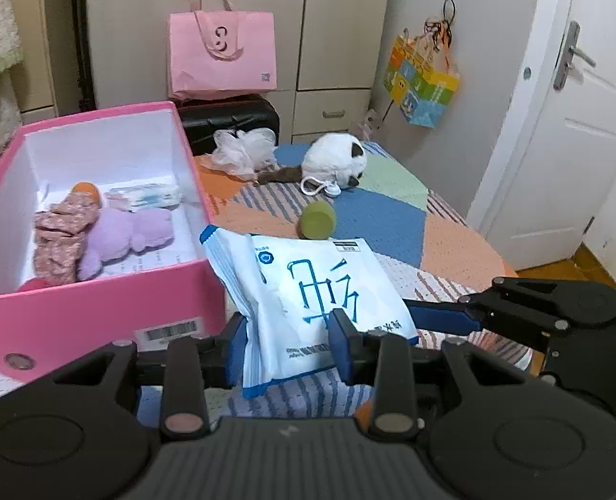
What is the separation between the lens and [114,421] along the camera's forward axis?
0.175ft

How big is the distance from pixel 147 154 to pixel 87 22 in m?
0.756

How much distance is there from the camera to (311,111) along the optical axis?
1309mm

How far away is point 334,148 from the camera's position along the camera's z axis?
0.443 meters

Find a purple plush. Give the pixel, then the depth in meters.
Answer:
(124, 238), 0.318 meters

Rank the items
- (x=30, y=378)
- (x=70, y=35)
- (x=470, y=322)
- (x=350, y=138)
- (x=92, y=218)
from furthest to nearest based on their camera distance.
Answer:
(x=70, y=35), (x=350, y=138), (x=92, y=218), (x=30, y=378), (x=470, y=322)

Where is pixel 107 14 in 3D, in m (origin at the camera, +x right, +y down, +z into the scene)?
(-0.570, -0.680, 0.746)

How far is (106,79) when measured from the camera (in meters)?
0.878

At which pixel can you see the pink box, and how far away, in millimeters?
[87,309], 189 millimeters

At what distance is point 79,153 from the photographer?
37.2 cm

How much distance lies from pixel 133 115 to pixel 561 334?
18.15 inches

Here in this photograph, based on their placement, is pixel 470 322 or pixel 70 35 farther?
pixel 70 35

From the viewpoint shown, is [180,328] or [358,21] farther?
[358,21]

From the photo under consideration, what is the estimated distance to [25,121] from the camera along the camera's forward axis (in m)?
0.903

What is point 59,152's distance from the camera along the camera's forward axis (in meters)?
0.357

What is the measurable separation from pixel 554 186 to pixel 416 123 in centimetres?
59.8

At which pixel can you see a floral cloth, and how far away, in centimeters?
(62, 238), 27.3 centimeters

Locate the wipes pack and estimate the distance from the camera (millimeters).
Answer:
(307,295), 185 millimeters

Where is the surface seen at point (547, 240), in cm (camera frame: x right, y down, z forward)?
(104.5, -3.0, 130.3)

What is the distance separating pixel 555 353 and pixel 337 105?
4.450 ft

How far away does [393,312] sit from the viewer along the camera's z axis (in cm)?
20.8
